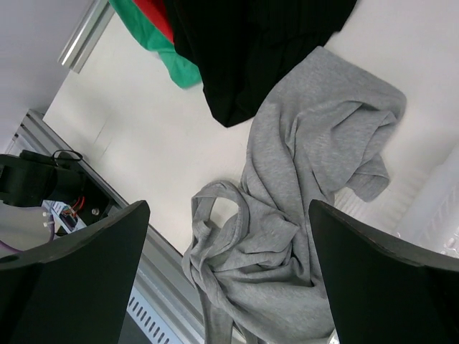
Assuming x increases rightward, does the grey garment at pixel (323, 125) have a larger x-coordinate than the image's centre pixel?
yes
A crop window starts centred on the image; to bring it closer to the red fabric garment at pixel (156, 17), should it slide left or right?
left
